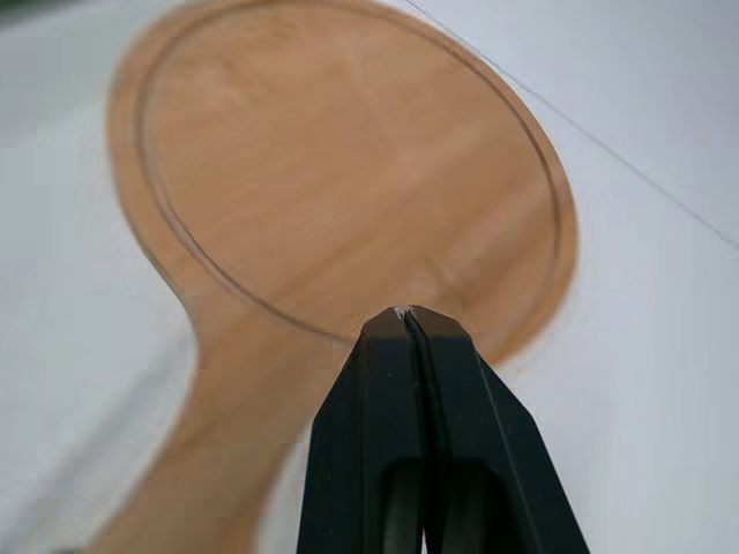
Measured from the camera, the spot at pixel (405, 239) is 0.173 m away.
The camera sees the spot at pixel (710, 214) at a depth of 0.245 m.
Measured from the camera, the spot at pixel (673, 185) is 0.249 m away.
